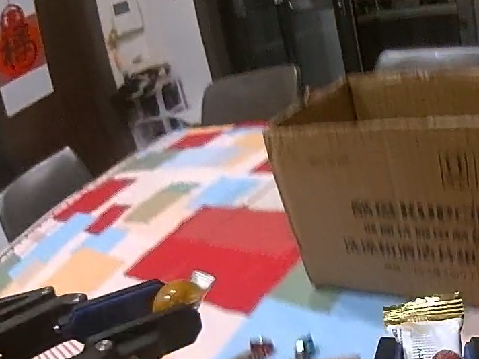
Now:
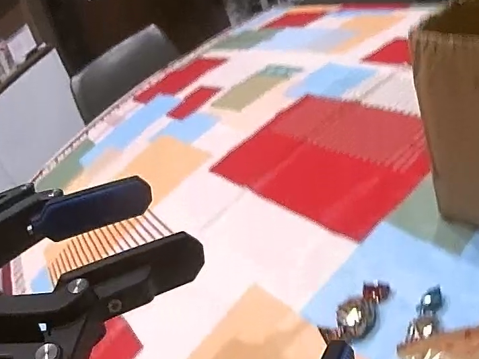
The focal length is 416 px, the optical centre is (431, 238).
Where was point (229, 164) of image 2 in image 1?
[140, 268]
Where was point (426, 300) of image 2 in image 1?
[300, 346]
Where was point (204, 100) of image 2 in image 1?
[116, 216]
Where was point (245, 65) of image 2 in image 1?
[152, 184]
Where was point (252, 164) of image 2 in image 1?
[159, 266]
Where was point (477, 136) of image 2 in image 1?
[322, 206]
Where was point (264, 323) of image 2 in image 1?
out of view
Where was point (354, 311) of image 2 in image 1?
out of view
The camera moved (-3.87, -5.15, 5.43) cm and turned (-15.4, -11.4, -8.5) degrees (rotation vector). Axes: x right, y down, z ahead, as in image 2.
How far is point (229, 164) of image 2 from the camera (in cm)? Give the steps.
Match in image 1: (140, 268)
Lens distortion: too large to triangulate
Estimated depth ≈ 43.8 cm
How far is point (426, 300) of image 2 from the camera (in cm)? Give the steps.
Match in image 1: (300, 346)
Lens distortion: too large to triangulate
Estimated depth ≈ 26.4 cm
